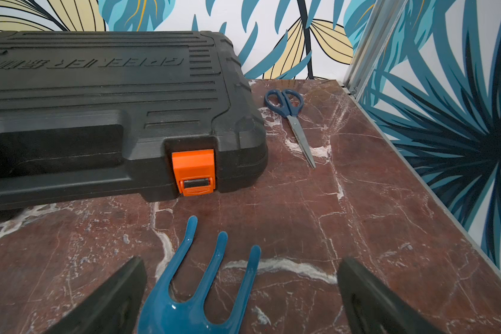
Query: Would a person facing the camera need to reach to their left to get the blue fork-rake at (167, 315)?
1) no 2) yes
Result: 1) no
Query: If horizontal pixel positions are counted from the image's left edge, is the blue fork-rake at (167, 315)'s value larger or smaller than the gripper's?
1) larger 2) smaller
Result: 2) smaller
